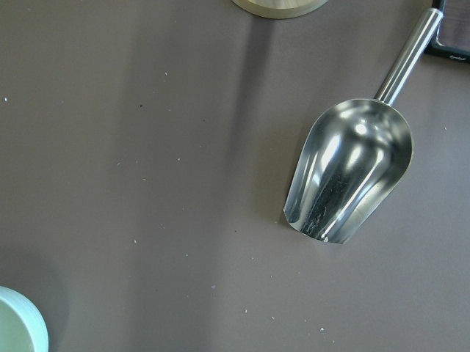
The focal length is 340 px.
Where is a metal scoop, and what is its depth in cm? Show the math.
Location: (356, 154)
Edge pixels: (344, 101), (411, 155)
Span in pixels = √((411 − 344)² + (155 − 101)²) = 86 px
True span ≈ 7.9 cm
Distance from the camera = focal length × true span / span in pixels = 340 × 7.9 / 86 = 31.2 cm
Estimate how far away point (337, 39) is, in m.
0.358
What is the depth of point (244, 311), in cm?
35.6
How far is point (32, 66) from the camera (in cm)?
36.7
